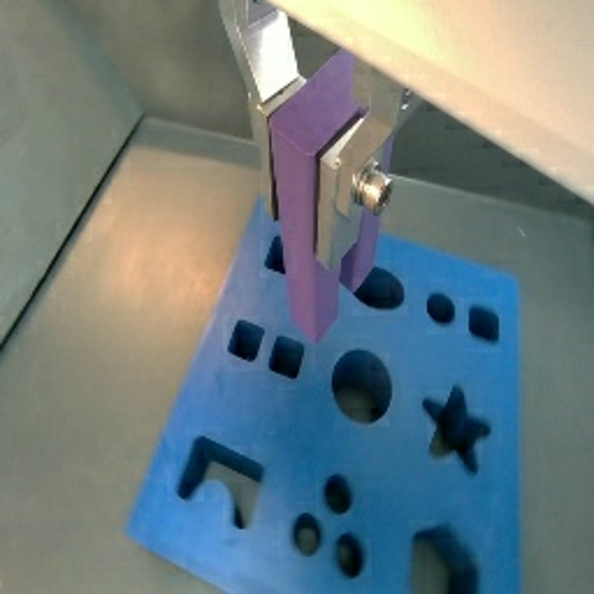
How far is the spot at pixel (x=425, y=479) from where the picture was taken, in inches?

~9.2 inches

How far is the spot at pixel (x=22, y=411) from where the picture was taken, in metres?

~0.307 metres

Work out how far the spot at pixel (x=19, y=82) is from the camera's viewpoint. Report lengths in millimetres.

~363 millimetres

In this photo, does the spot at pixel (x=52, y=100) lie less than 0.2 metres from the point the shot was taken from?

no

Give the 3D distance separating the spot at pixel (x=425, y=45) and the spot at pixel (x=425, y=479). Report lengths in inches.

~8.5 inches

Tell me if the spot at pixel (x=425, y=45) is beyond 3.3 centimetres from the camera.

yes

